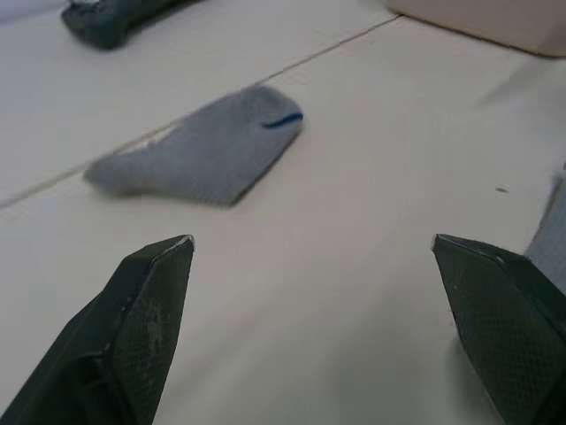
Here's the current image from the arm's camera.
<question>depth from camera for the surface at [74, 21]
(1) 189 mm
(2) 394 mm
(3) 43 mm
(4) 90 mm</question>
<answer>(2) 394 mm</answer>
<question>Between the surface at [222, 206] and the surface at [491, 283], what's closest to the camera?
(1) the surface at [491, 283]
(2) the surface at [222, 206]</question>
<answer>(1) the surface at [491, 283]</answer>
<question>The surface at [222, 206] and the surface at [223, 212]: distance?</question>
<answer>6 mm</answer>
